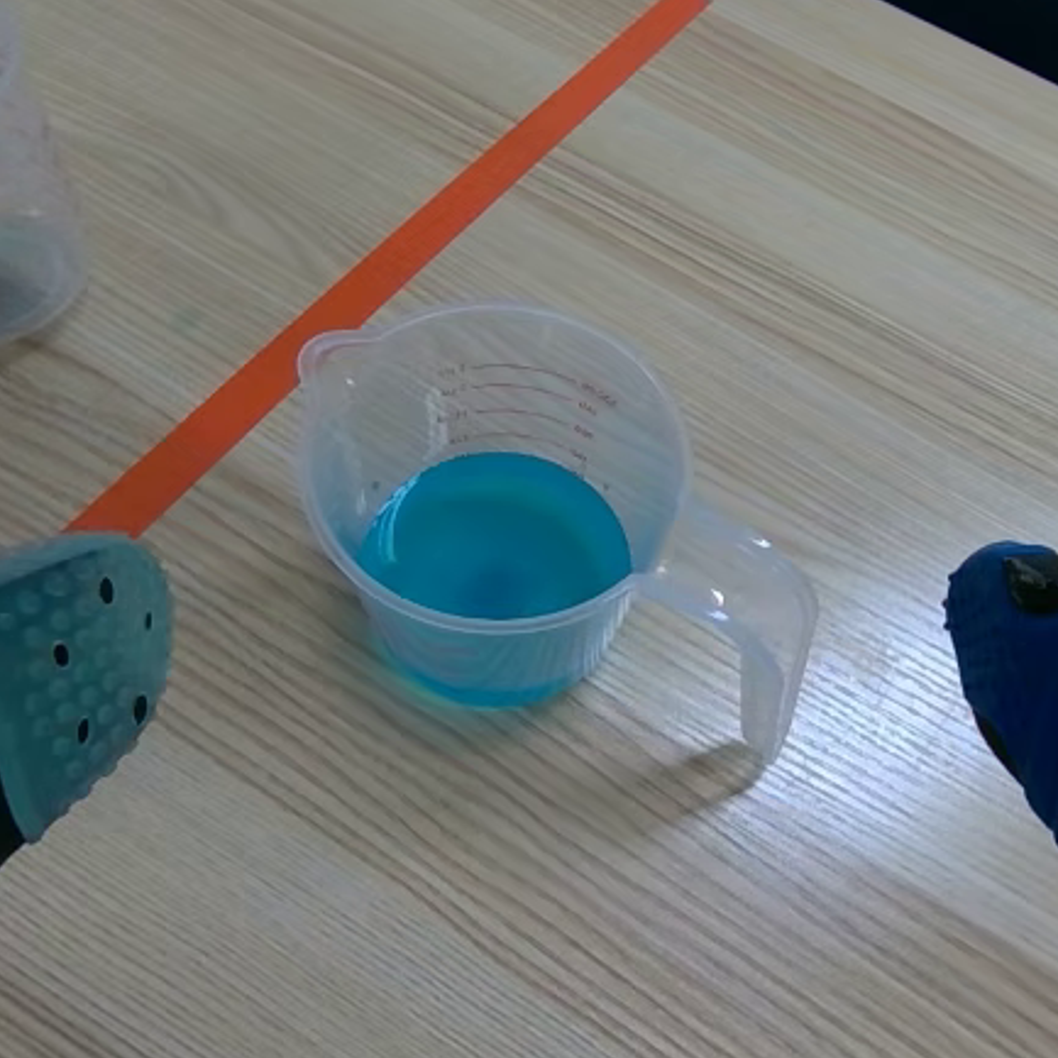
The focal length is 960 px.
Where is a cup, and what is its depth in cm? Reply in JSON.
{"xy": [485, 377], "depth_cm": 26.6}
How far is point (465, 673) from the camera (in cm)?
25.4
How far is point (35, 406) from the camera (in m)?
0.317
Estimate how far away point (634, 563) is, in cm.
29.9
